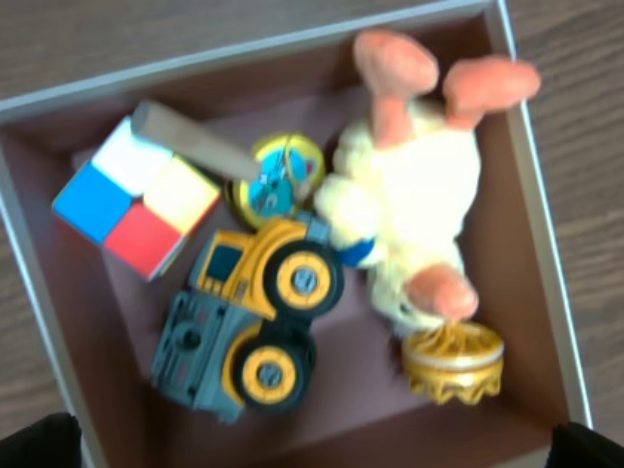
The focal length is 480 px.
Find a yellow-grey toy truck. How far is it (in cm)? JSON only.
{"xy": [234, 357], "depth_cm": 20.9}
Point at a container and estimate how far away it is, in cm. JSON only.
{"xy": [380, 459], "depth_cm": 24.3}
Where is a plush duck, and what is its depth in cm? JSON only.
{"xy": [396, 194], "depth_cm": 20.3}
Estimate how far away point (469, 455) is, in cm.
22.4
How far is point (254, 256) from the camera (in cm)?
20.9
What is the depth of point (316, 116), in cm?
25.9
